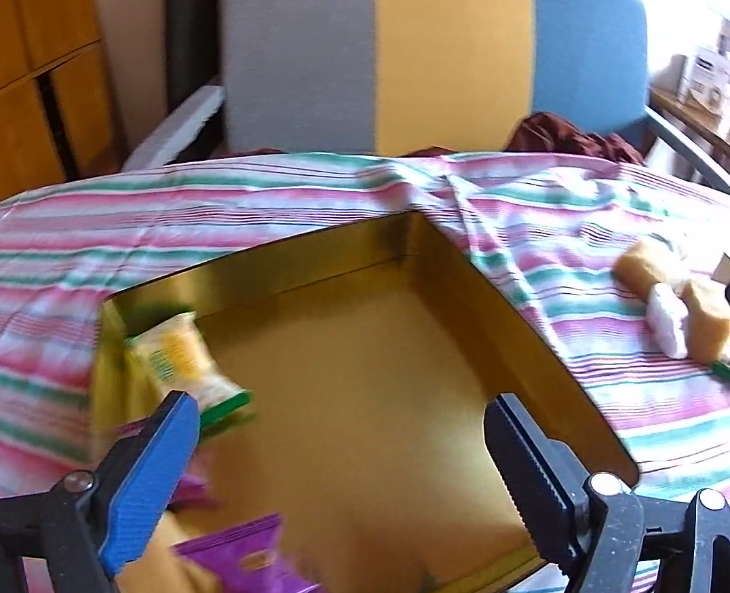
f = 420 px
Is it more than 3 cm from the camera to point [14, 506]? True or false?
true
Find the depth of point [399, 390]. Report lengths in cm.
28.4 cm
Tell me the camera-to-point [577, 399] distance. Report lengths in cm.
22.3 cm
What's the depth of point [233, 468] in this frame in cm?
23.9 cm
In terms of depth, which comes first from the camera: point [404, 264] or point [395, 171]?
point [404, 264]
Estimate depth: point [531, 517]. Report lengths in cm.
7.9 cm
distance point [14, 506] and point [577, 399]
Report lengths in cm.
26.2 cm
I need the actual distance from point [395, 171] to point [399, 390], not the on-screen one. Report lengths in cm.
28.3 cm
